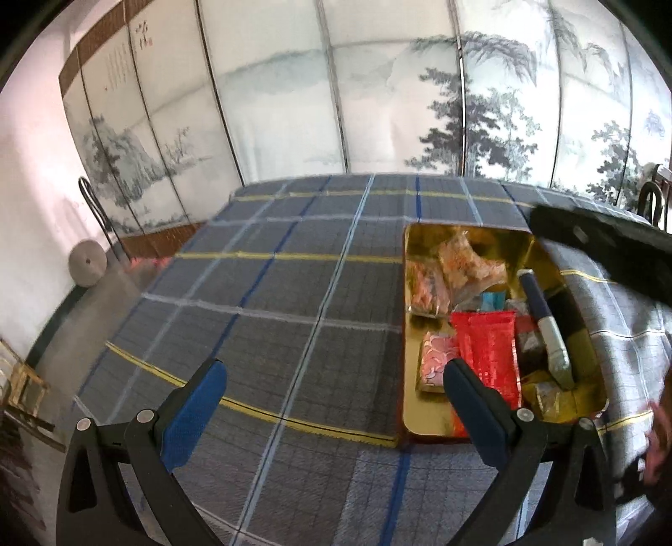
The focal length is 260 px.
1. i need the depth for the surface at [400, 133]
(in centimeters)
The surface at [400, 133] sits about 85.5 cm away.
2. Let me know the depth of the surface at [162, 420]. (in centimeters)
About 6.0 cm from the camera.
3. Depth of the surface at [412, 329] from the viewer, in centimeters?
Depth: 23.8 cm.
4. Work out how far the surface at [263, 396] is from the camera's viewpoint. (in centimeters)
Depth: 21.0 cm.
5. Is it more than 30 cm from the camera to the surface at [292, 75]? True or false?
true
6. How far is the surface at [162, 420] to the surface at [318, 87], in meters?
I get 1.087 m.
